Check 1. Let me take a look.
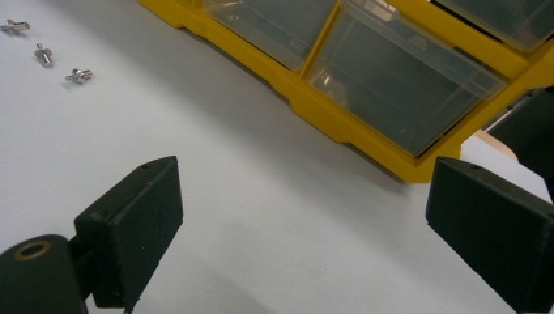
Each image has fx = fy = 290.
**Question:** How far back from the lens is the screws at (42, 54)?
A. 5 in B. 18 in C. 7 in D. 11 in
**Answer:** C

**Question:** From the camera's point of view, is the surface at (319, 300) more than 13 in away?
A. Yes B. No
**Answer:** B

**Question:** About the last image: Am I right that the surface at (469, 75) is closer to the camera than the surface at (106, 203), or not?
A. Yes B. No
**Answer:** B

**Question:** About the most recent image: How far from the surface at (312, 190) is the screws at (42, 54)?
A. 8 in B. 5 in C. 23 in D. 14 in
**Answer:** A

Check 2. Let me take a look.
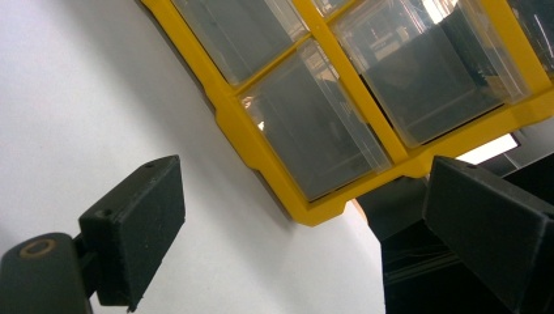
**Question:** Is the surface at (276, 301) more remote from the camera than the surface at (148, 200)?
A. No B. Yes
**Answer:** B

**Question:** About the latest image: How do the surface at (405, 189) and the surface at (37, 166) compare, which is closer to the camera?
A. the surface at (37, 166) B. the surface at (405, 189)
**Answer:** A

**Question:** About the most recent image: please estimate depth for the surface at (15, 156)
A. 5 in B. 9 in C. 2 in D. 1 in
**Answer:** A

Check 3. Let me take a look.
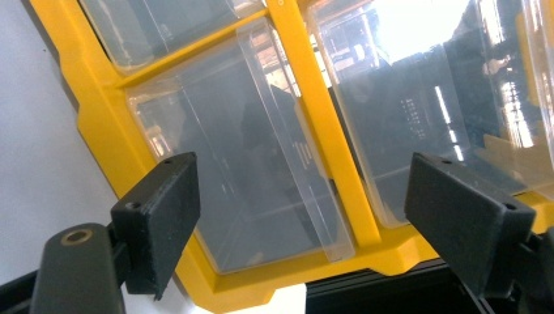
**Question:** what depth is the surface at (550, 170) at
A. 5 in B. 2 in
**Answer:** A

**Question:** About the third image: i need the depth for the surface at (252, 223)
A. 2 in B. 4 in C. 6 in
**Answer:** C

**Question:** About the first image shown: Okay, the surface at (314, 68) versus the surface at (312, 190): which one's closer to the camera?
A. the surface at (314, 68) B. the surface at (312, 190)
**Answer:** B

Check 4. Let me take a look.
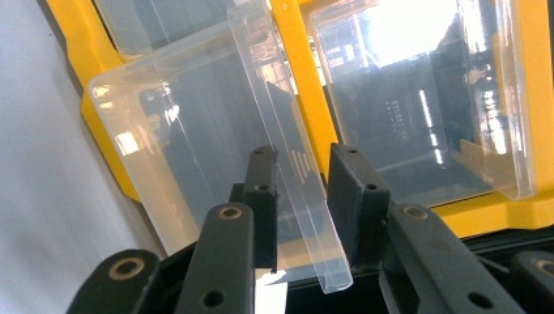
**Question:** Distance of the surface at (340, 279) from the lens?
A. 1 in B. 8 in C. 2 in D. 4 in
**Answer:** D

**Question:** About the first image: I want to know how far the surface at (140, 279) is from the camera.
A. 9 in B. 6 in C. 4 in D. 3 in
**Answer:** D

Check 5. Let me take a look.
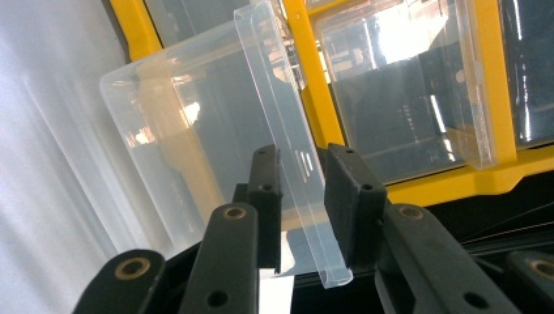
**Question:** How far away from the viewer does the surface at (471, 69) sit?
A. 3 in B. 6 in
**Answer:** B

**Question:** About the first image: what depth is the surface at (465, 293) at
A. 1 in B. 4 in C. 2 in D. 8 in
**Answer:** D

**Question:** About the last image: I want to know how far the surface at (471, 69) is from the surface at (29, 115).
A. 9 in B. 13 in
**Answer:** A

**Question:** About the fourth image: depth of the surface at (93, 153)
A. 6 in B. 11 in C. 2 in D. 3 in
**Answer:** A

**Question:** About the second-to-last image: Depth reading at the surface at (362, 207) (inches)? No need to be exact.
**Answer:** 3 in

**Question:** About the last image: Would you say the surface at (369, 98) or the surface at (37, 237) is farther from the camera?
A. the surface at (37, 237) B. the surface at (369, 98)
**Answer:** B

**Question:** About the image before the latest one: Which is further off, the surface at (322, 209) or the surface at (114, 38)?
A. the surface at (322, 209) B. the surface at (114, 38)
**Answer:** B

